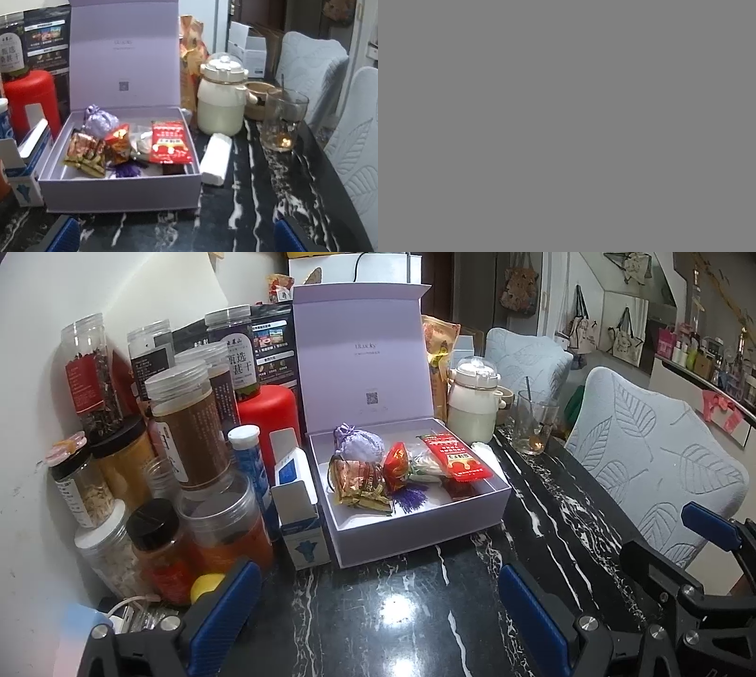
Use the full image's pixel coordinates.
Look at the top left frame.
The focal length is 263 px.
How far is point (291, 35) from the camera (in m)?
0.88
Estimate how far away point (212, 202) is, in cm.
37.9
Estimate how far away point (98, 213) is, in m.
0.35
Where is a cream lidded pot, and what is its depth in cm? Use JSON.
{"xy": [221, 104], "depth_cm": 48.7}
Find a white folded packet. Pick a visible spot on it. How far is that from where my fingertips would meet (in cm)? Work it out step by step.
Where the fingertips would meet: pixel (179, 215), depth: about 12.9 cm
White folded packet: pixel (217, 159), depth: about 43.5 cm
Forward = object depth - fingertip depth = 43.5 - 12.9 = 30.6 cm
Right of the fingertips: about 6.6 cm
Down from the fingertips: about -0.9 cm
Straight-line distance = sqrt(forward^2 + right^2 + down^2) = sqrt(30.6^2 + 6.6^2 + (-0.9)^2) = 31.3 cm
